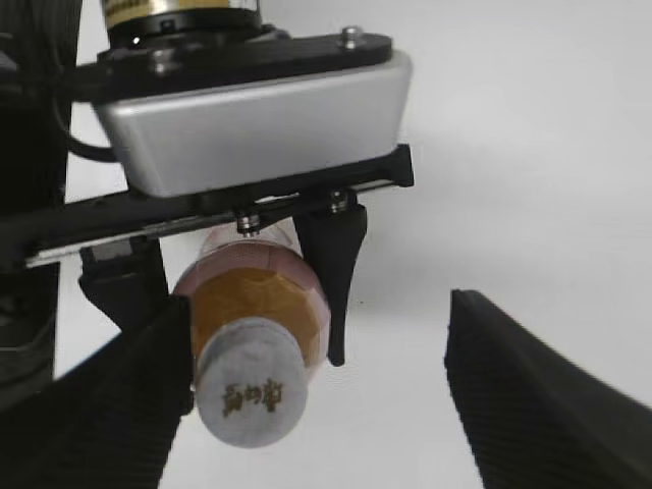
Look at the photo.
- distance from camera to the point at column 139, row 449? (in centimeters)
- 8.9 centimeters
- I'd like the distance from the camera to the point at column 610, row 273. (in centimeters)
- 38.7 centimeters
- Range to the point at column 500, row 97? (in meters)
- 0.367 meters
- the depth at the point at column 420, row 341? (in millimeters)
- 369 millimeters
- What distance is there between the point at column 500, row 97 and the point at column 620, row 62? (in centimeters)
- 9.9 centimeters
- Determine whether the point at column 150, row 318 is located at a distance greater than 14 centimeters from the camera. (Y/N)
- N
